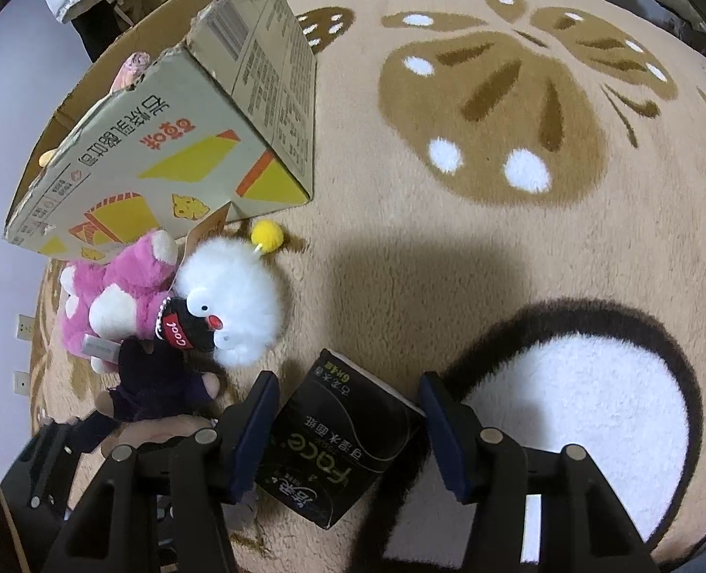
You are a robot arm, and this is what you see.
Work out which of the spot at (x=213, y=65) and the spot at (x=95, y=317) is closer to the camera.
the spot at (x=213, y=65)
Looking at this photo, what's the depth of the spot at (x=440, y=156) (millimetres)?
143 mm
What is the direct line distance between the spot at (x=213, y=65) and the spot at (x=514, y=131) (millimetres)?
151 mm
How far back from the lens is the spot at (x=205, y=389) (millimetres)?
132 mm
how far apart the spot at (x=188, y=361) and the spot at (x=259, y=364)
[millimetres]
50 mm
How far away from the viewer does the spot at (x=259, y=364) sit (millimetres)?
140 mm
Depth estimate for the spot at (x=188, y=361), please. [millimetres]
151 mm
From this vantage point, how far off is the spot at (x=514, y=131) (millimetres)?
136 mm
